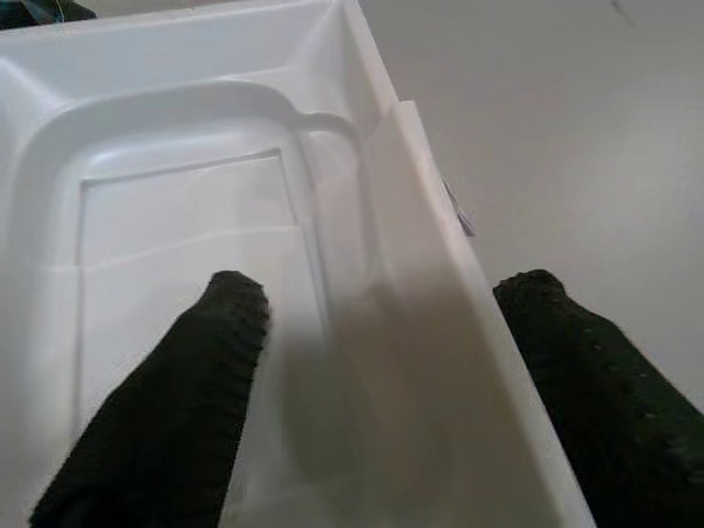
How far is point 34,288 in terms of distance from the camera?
0.342 ft

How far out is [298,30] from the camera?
0.122 meters

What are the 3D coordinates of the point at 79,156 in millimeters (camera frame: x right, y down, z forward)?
(-77, -29, 124)

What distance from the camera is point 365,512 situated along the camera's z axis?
88 mm

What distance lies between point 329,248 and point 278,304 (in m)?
0.019

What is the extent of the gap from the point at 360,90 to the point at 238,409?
0.260 ft

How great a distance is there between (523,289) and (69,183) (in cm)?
11.9

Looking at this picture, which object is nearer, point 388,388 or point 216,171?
point 388,388

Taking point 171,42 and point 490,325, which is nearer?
point 490,325

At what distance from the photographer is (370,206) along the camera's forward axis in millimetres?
105

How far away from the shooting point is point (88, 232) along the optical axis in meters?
0.117

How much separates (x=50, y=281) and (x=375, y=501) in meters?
0.091

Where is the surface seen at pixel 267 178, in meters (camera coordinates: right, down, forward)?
(-0.025, -0.023, 0.128)

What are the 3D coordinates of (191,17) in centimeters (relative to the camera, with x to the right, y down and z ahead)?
(-4.2, -6.2, 11.4)

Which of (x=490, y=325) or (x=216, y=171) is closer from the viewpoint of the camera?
(x=490, y=325)

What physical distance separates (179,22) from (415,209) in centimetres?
8.0

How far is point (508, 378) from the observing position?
0.217 ft

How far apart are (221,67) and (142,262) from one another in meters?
0.057

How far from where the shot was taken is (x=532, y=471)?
0.062 m

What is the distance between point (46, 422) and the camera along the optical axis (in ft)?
0.308

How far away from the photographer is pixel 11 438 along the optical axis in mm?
88
